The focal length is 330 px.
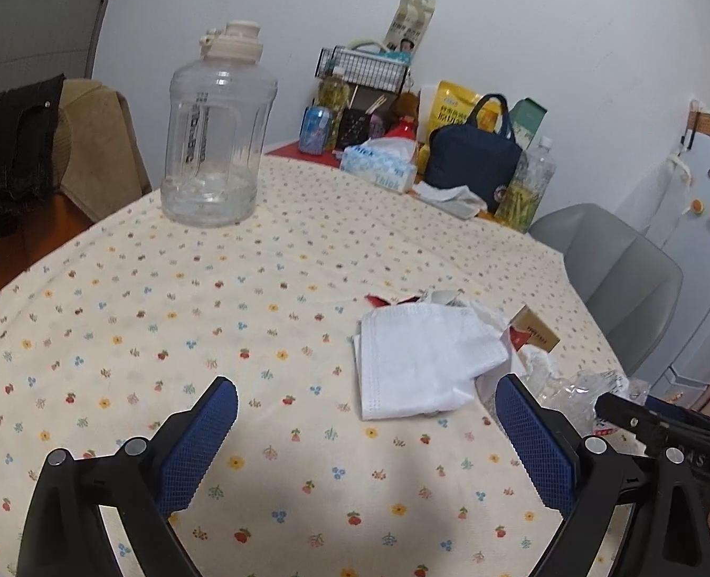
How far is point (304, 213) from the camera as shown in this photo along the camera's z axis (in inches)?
16.51

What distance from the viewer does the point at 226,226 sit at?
34.0 cm

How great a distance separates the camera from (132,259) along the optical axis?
9.77 inches

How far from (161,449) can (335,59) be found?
0.987 metres

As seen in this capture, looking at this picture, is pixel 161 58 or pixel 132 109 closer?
pixel 161 58

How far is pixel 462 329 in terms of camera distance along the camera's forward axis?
231 millimetres

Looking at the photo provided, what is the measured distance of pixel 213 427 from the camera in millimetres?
89

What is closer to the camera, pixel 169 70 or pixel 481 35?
pixel 481 35

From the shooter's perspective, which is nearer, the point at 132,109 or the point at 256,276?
the point at 256,276

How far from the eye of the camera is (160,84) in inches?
36.99

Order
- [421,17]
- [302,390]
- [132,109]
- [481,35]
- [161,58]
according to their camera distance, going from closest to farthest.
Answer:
1. [302,390]
2. [421,17]
3. [481,35]
4. [161,58]
5. [132,109]

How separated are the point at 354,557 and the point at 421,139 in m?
0.965

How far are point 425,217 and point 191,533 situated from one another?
53.4 centimetres

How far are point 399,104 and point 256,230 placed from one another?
0.758 meters

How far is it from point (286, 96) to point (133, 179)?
0.716 metres

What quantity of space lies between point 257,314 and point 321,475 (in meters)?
0.132

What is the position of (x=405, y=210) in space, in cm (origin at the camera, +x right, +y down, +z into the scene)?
(8.6, -13.2, 53.9)

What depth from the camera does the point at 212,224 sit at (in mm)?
328

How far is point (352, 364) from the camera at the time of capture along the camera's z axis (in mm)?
227

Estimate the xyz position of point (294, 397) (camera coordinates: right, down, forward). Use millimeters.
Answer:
(-38, 67, 191)

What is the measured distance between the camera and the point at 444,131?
27.38 inches

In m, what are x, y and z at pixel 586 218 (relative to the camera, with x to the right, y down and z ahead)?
(0.634, -0.192, 0.712)

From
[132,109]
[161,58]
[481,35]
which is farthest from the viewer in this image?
[132,109]
